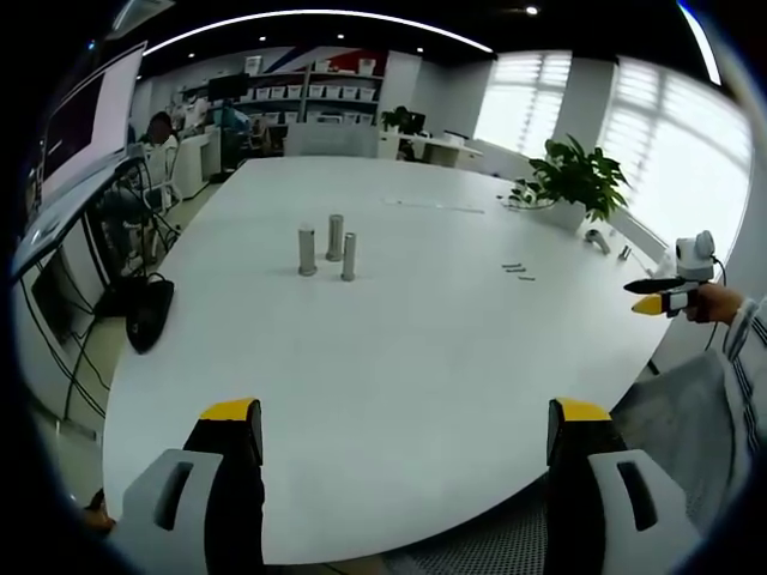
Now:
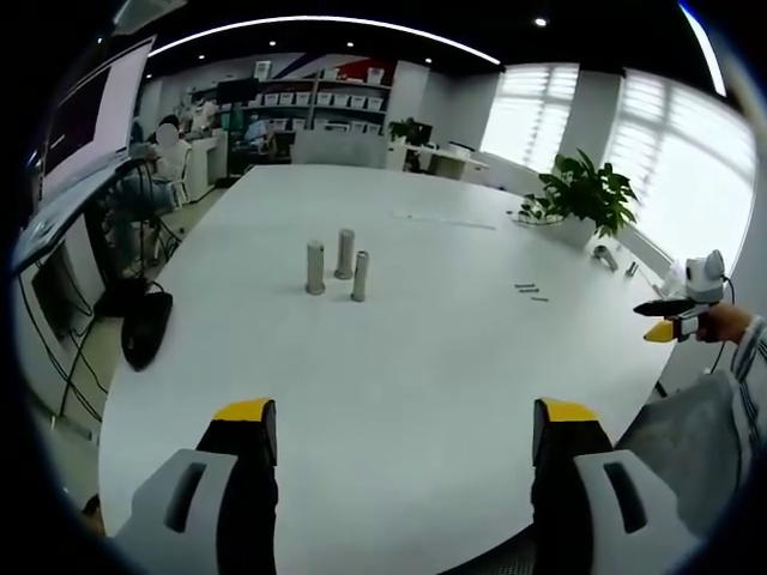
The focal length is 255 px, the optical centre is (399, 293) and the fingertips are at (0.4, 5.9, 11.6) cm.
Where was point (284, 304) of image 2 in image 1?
[278, 288]
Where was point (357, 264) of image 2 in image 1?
[346, 245]
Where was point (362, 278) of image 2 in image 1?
[351, 258]
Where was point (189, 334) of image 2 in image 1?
[190, 319]
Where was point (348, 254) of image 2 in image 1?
[338, 238]
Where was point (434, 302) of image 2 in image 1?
[422, 281]
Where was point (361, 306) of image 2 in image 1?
[352, 285]
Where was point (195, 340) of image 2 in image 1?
[196, 324]
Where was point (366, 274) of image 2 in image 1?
[354, 254]
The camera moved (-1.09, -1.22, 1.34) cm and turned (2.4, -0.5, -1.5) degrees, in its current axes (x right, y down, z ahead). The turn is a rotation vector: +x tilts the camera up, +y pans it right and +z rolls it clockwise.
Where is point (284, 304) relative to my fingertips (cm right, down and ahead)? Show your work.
Match in image 1: (278, 288)
Lens distortion: small
Corrected for the turn = (278, 288) rotated by (-2.4, 0.5, 1.5) degrees = (281, 296)
Disparity in y = 296 - 304 = -8 px, too small to triangulate
Estimated depth ≈ 27.9 cm
Right of the camera ≈ -13.5 cm
Down from the camera ≈ 1.4 cm
From the fingertips = (right, down, depth) - fingertips = (-13.5, 1.4, 27.9) - (0.4, 5.9, 11.6) = (-13.9, -4.5, 16.3) cm
If I closed now, would that point be between the fingertips? no
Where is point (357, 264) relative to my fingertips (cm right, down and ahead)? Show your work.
Match in image 1: (346, 245)
Lens distortion: small
Corrected for the turn = (346, 245) rotated by (-2.4, 0.5, 1.5) degrees = (350, 255)
Disparity in y = 255 - 264 = -9 px, too small to triangulate
Estimated depth ≈ 28.1 cm
Right of the camera = (x - centre x) · depth / focal length = (357 - 399) · 28.1 / 255 = -4.6 cm
Down from the camera = (y - centre y) · depth / focal length = (264 - 293) · 28.1 / 255 = -3.2 cm
From the fingertips = (right, down, depth) - fingertips = (-4.6, -3.2, 28.1) - (0.4, 5.9, 11.6) = (-5.0, -9.1, 16.5) cm
If I closed now, would that point be between the fingertips? no
